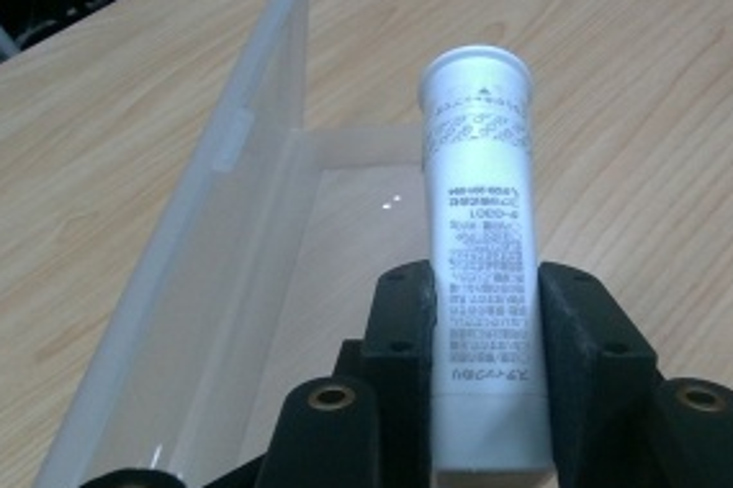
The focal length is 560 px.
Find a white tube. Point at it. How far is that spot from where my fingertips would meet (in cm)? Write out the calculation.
Where the fingertips would meet: at (479, 330), depth: about 11.4 cm
White tube: at (479, 227), depth: about 10.6 cm
Forward = object depth - fingertip depth = 10.6 - 11.4 = -0.8 cm
Right of the fingertips: about -0.1 cm
Down from the fingertips: about -2.0 cm
Total distance = sqrt(forward^2 + right^2 + down^2) = sqrt((-0.8)^2 + (-0.1)^2 + (-2.0)^2) = 2.2 cm
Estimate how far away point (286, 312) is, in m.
0.201
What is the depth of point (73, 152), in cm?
28.2
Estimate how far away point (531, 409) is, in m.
0.092
